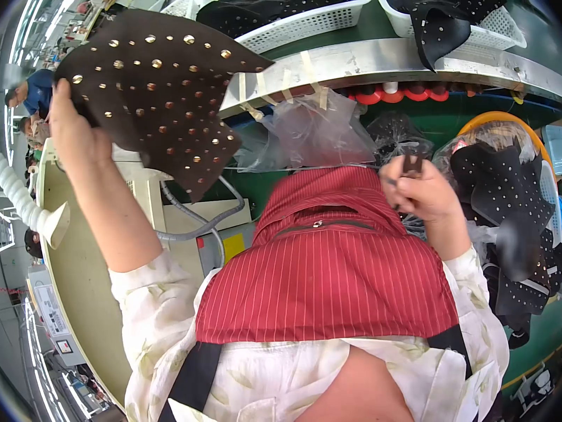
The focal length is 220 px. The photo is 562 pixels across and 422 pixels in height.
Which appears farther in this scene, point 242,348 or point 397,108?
point 397,108

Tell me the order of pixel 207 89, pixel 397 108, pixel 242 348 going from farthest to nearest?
pixel 397 108, pixel 207 89, pixel 242 348

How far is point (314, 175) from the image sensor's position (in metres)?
0.64

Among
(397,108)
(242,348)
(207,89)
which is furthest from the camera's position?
(397,108)

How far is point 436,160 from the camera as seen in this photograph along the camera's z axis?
0.43 metres

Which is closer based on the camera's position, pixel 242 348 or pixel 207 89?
pixel 242 348

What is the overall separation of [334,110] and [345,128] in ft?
0.17

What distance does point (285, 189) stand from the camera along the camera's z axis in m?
0.64

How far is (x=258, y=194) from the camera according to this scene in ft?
3.96

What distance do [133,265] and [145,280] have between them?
0.02 meters

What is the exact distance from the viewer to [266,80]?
15.62 inches

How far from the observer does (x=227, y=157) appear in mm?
385

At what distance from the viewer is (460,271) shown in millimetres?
222

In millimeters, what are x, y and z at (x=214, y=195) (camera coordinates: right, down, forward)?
(-418, -94, 1307)

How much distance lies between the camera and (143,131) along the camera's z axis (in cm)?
22.1

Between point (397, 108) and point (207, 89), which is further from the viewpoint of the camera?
point (397, 108)

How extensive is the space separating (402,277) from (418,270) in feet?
0.07

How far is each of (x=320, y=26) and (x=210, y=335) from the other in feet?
1.80

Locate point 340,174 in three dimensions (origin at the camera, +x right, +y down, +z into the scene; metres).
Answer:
(0.172, -0.105, 0.598)

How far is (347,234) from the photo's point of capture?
23.9cm

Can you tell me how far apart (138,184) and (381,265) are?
57.7 cm

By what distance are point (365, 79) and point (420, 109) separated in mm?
628

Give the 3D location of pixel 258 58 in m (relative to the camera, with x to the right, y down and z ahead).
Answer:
(-0.026, -0.178, 0.206)
